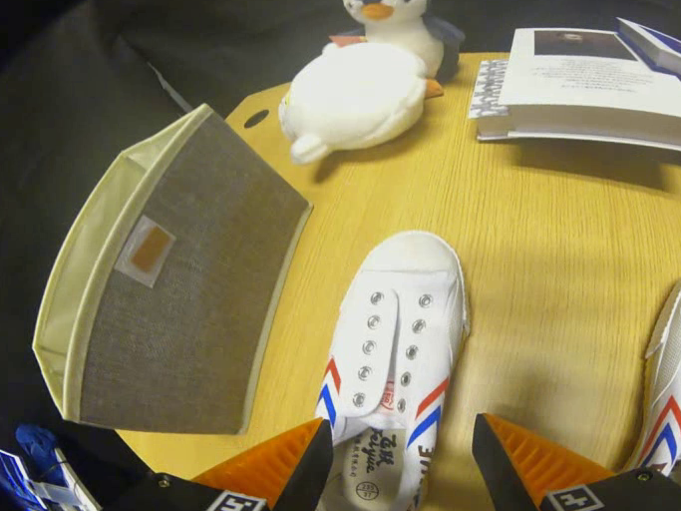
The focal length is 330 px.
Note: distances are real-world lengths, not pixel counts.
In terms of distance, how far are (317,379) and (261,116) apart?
59.8cm

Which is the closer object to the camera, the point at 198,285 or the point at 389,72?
the point at 198,285

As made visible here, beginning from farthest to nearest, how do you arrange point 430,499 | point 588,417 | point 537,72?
1. point 537,72
2. point 430,499
3. point 588,417

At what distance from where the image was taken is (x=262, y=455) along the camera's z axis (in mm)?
99

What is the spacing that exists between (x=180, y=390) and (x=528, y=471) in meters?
0.225

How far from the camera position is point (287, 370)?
27.3 cm

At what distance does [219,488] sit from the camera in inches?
2.87

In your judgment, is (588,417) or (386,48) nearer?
(588,417)

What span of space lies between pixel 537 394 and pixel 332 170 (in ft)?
1.112

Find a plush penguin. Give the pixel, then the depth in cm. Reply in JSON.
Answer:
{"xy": [371, 71], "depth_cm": 27.5}

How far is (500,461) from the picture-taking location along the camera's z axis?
8.6 cm

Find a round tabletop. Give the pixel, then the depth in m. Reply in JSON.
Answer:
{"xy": [549, 252], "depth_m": 0.208}

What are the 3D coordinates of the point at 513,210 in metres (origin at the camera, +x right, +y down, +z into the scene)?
(0.140, -0.047, 0.240)

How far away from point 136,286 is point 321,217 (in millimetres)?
213

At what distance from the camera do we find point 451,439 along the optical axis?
0.178 m

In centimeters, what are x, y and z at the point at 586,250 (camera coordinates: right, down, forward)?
(18.0, -1.1, 19.3)

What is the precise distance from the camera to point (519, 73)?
0.215 m

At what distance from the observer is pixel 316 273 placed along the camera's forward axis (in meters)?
0.311

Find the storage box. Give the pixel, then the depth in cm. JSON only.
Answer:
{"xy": [181, 320], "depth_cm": 21.0}

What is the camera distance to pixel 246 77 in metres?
0.712
